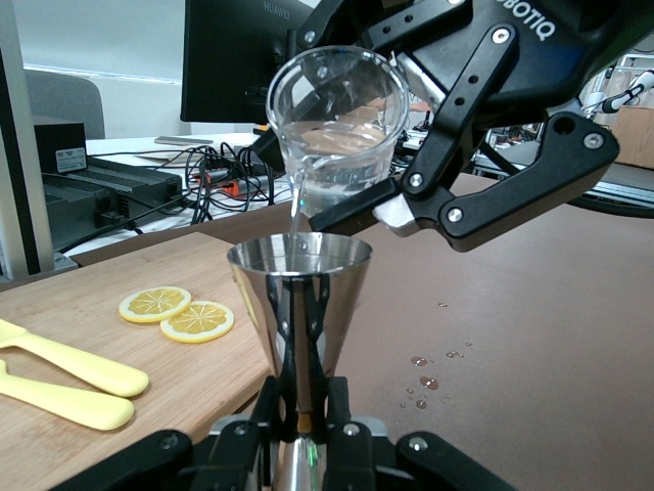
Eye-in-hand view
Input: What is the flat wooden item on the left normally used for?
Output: It is normally used as a surface for cutting food.
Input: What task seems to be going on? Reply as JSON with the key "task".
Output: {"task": "pouring clear liquid from a clear cup into a metal jigger"}
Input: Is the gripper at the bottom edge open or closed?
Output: Closed around an object
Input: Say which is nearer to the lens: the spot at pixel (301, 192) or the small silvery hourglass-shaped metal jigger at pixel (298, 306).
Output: small silvery hourglass-shaped metal jigger at pixel (298, 306)
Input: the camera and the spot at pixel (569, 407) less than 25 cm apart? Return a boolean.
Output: false
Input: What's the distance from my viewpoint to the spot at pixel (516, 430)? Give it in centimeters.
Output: 29.4
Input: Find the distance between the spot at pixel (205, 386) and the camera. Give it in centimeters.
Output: 26.9
